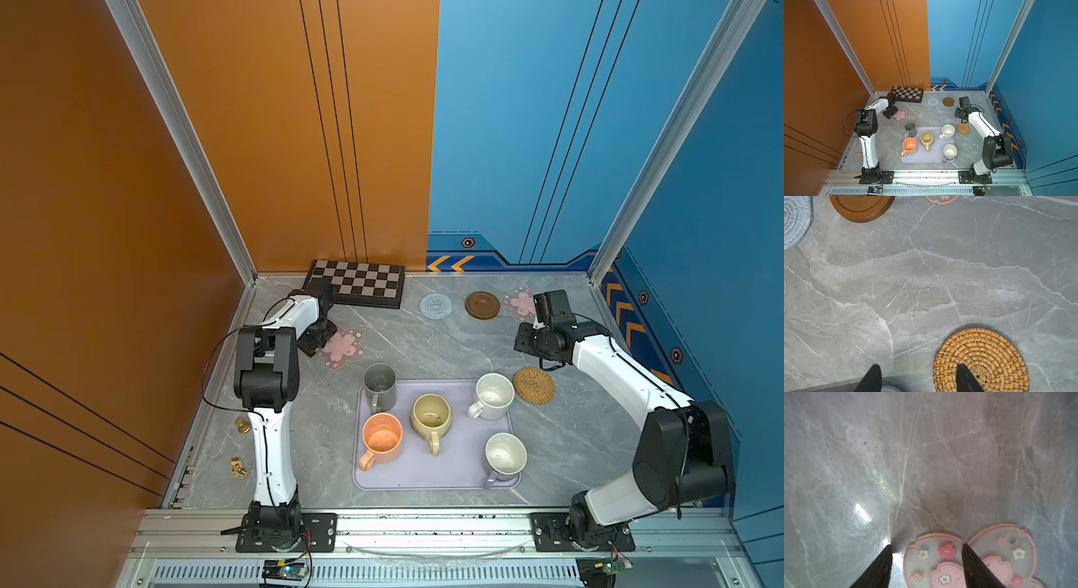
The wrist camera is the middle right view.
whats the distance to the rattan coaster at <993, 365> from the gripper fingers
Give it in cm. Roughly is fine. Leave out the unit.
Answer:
14
